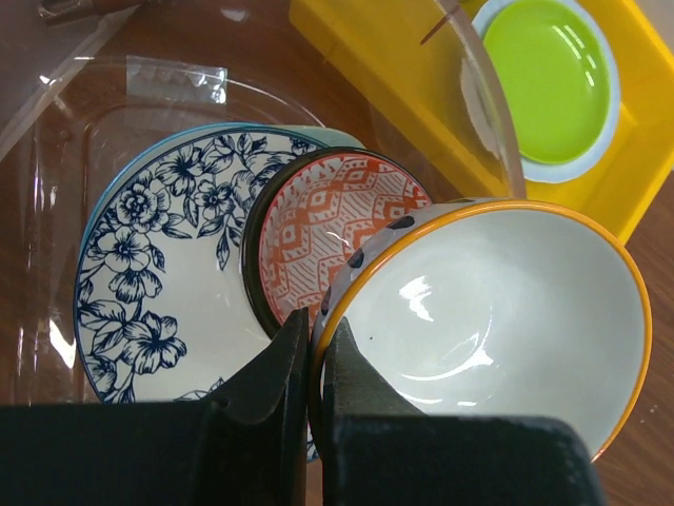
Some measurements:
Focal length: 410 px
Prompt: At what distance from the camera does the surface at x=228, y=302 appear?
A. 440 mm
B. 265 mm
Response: B.

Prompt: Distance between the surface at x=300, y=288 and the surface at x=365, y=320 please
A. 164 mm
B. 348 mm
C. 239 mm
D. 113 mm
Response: D.

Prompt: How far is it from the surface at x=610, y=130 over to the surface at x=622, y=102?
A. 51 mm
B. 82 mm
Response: B.

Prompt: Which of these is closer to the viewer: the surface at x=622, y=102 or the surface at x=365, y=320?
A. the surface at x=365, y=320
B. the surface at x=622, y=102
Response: A.

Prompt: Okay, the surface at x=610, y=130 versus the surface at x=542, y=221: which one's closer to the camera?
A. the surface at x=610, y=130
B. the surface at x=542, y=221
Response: B.

